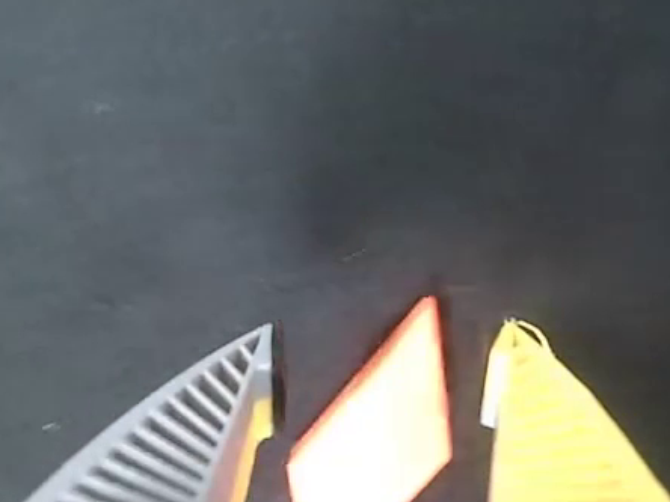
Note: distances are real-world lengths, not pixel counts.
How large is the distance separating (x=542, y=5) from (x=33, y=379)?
12.4 cm

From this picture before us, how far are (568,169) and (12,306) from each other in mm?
113

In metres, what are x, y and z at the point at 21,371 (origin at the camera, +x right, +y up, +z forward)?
(-0.066, -0.026, 0.144)

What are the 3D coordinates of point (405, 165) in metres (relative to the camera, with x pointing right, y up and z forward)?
(0.013, 0.016, 0.128)

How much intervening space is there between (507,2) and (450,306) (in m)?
0.057

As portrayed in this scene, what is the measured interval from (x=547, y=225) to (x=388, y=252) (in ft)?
0.098

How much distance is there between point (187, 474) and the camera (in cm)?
9.0

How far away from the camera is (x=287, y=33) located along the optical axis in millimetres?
123

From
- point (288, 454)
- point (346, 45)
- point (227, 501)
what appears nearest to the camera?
point (227, 501)

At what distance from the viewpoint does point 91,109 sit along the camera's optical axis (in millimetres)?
128

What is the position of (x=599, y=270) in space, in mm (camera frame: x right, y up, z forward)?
(50, -4, 131)

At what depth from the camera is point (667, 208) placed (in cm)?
12.7

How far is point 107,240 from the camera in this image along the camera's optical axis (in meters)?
0.136

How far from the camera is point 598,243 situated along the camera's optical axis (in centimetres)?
12.9

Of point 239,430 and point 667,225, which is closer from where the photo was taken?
point 239,430

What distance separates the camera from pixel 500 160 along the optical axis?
12.7cm

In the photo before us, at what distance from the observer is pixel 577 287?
0.434ft

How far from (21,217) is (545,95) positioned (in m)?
0.103

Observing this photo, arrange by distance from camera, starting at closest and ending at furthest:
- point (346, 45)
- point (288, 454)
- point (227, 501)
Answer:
point (227, 501)
point (346, 45)
point (288, 454)

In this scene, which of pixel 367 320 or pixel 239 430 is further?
pixel 367 320

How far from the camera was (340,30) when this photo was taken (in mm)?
122

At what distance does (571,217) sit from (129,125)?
0.278ft

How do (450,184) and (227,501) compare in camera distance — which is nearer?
(227,501)
